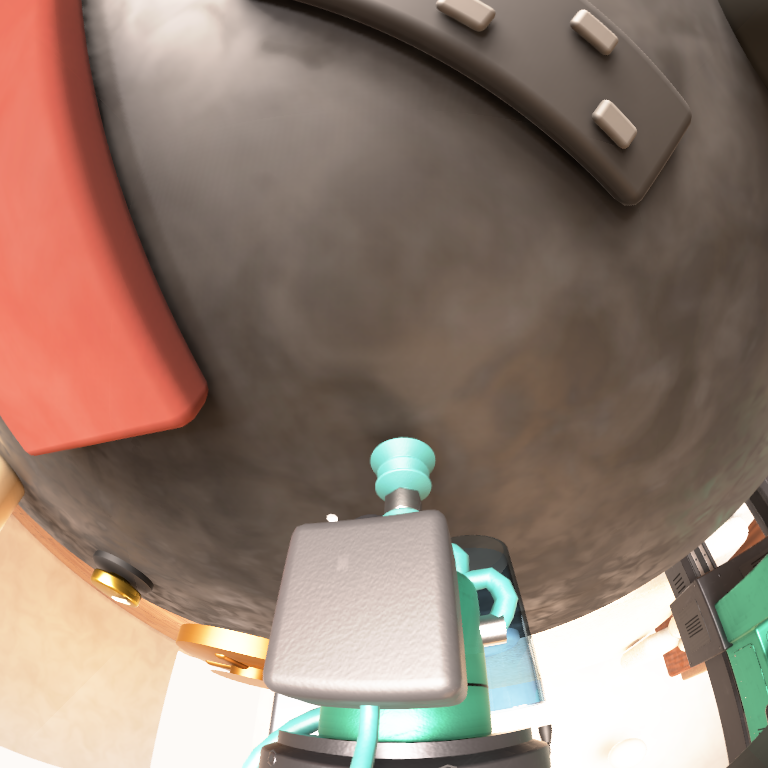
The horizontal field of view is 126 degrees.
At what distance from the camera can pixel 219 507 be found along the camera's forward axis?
176 millimetres

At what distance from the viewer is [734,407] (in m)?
0.131

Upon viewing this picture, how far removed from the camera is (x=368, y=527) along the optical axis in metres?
0.062

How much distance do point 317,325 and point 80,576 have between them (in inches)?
214.46

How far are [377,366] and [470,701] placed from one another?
105 mm

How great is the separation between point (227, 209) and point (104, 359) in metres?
0.066

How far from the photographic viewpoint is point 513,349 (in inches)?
4.66

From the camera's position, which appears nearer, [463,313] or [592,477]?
[463,313]

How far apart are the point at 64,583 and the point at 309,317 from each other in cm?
540.8

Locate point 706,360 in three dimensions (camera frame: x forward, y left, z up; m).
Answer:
(0.116, -0.153, 0.011)

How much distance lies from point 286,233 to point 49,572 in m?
5.307

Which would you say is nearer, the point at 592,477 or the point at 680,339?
the point at 680,339

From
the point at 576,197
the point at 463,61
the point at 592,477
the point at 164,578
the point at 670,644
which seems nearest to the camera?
the point at 463,61

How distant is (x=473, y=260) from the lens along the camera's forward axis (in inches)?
4.00

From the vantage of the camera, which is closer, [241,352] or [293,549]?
[293,549]

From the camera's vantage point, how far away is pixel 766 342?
0.107 m

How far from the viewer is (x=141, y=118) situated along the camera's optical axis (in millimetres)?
72

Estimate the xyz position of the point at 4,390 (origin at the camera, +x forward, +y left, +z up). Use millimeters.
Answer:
(104, 196, -3)

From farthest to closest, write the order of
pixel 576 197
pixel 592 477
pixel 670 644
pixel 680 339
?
pixel 670 644 > pixel 592 477 > pixel 680 339 > pixel 576 197

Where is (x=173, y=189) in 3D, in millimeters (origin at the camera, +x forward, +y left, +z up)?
(88, 69, 63)

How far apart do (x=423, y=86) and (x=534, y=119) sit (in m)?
0.032

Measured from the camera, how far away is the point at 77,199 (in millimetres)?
65

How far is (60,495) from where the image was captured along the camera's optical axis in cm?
19.8
